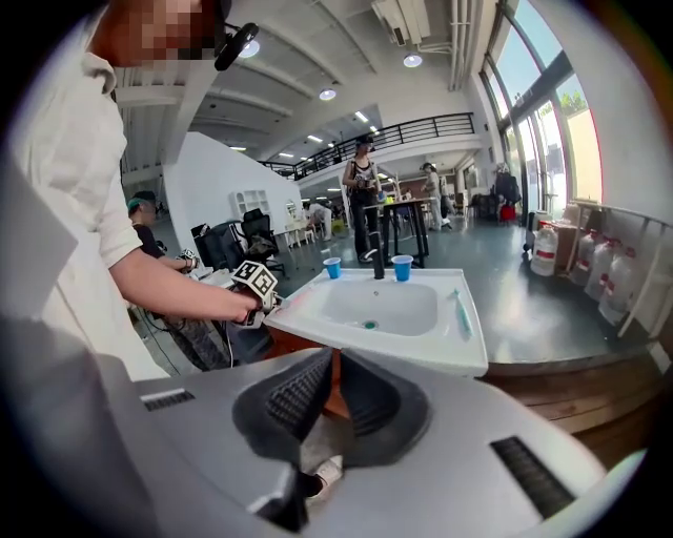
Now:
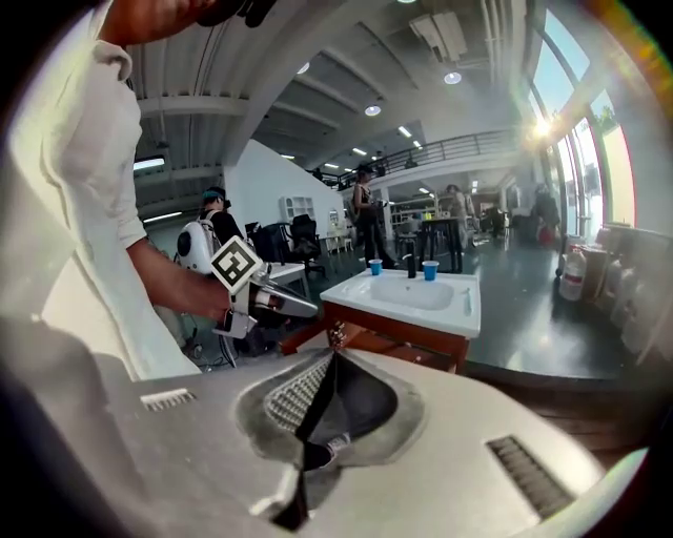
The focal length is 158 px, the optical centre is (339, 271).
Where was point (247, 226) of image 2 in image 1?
[193, 230]
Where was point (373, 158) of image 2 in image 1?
[330, 144]
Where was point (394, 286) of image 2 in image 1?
[358, 291]
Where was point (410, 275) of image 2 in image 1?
[377, 276]
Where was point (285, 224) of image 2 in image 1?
[235, 222]
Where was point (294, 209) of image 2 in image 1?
[247, 204]
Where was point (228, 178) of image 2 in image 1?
[168, 178]
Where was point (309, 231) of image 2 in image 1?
[263, 227]
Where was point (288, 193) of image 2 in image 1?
[239, 188]
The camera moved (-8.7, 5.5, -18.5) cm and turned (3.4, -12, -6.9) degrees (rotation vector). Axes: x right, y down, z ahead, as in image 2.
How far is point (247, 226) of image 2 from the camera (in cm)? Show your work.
In image 1: (193, 230)
Lens distortion: too large to triangulate
Depth ≈ 275.9 cm
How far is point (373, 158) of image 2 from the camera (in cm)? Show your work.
In image 1: (330, 144)
Lens distortion: too large to triangulate
Depth ≈ 532.6 cm
